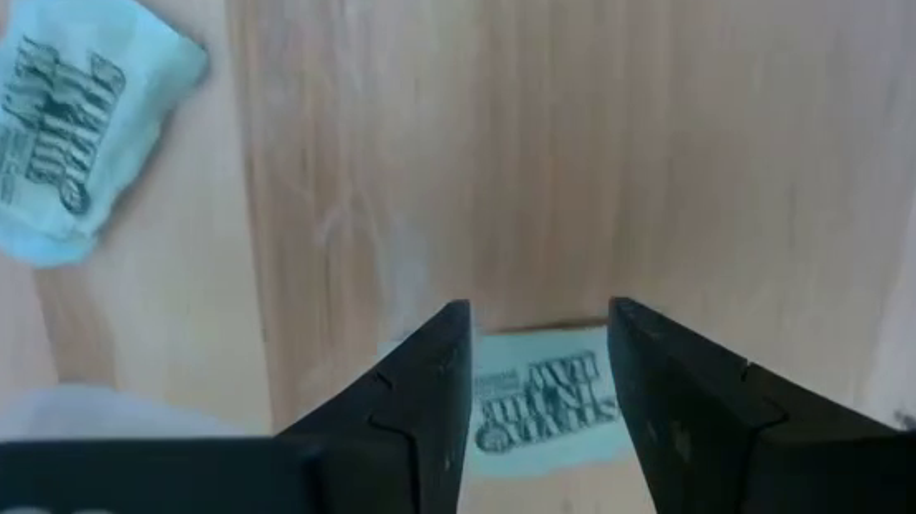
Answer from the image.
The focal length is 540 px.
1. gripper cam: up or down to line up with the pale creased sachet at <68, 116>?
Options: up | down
up
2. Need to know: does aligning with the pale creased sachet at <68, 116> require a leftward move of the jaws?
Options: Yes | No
Yes
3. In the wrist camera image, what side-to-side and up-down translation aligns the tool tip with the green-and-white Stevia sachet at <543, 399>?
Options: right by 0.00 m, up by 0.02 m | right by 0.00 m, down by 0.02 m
right by 0.00 m, down by 0.02 m
